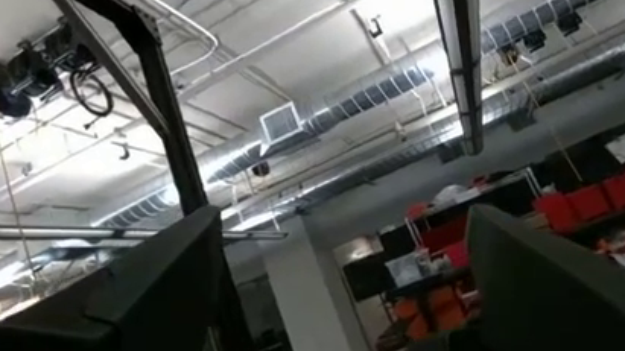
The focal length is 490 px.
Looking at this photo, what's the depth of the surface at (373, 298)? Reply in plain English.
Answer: The distance from the camera to the surface at (373, 298) is 5.35 meters.
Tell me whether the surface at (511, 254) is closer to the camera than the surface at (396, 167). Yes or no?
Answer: Yes.
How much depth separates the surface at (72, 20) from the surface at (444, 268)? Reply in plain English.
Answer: Along the depth axis, the surface at (444, 268) lies beyond the surface at (72, 20) by 2.00 meters.
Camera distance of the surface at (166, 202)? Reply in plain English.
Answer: The distance from the camera to the surface at (166, 202) is 4.80 meters.
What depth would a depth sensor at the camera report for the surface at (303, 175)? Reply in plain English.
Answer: The z-distance from the camera to the surface at (303, 175) is 5.55 meters.
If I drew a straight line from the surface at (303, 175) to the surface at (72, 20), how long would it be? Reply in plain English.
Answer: The actual distance between the surface at (303, 175) and the surface at (72, 20) is close to 4.86 meters.
